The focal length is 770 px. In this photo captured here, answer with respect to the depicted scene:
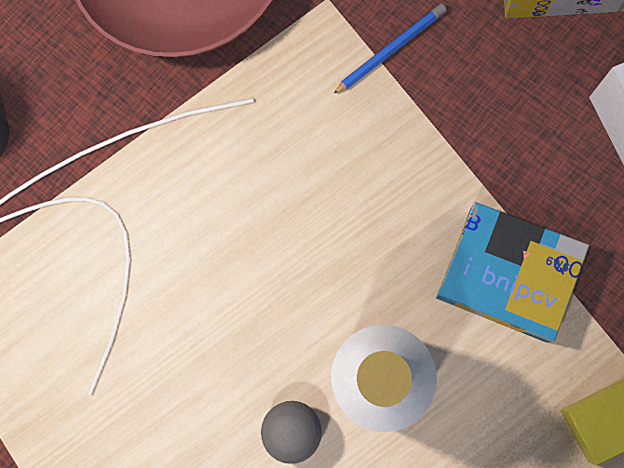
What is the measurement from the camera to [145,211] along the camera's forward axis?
1.975 feet

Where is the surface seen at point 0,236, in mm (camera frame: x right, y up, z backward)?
(-246, -2, -610)

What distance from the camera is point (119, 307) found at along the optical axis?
0.587m

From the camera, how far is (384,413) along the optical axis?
0.442 meters

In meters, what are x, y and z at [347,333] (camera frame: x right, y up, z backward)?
(0.027, -0.074, -0.573)

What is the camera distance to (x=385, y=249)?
1.906ft

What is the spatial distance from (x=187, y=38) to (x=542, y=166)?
29.6 cm

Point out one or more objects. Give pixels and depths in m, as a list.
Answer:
- bottle (384, 378): 0.419 m
- pencil (391, 47): 0.600 m
- ball (291, 432): 0.522 m

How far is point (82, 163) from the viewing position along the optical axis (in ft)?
2.017

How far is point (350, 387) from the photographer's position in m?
0.446

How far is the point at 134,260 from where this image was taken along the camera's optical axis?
0.596 metres

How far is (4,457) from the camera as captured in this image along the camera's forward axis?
580 millimetres
